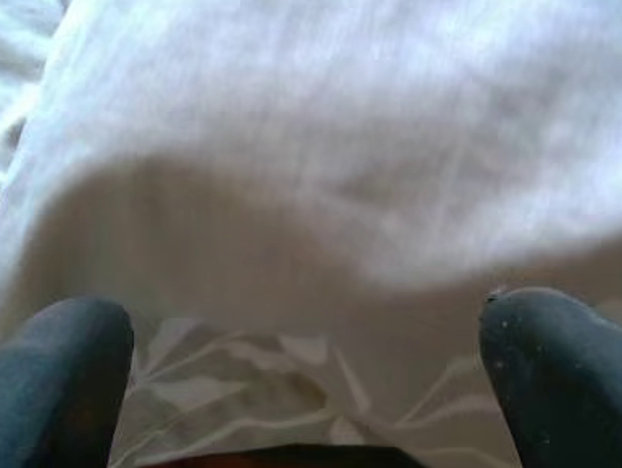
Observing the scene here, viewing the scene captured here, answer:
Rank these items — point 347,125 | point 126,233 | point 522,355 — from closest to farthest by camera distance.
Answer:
point 522,355 → point 347,125 → point 126,233

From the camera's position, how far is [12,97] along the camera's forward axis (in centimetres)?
22.8

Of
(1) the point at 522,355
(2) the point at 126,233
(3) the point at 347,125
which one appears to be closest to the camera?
(1) the point at 522,355

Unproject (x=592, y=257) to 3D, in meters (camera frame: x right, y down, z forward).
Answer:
(0.057, 0.005, 0.134)

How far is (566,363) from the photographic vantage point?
78 millimetres

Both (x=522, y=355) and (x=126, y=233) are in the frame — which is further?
(x=126, y=233)

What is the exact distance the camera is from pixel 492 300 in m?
0.108

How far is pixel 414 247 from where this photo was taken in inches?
5.49

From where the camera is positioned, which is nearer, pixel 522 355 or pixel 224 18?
pixel 522 355

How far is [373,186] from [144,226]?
61 mm

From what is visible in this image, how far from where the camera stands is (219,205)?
15.0 cm

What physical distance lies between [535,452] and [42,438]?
6.2 cm

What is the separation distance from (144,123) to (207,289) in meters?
0.048

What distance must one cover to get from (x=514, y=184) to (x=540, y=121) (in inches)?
0.52

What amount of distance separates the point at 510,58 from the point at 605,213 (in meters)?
0.036

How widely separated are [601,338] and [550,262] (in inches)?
2.35

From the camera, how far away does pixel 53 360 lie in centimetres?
7.2

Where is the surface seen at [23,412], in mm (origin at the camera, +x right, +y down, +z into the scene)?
(-29, 18, 63)

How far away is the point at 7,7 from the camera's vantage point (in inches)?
9.34

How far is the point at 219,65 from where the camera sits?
13.3 centimetres

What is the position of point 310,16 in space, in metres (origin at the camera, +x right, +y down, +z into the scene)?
(0.000, -0.043, 0.133)

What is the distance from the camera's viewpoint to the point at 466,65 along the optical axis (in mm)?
131

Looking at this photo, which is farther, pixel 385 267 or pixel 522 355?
pixel 385 267
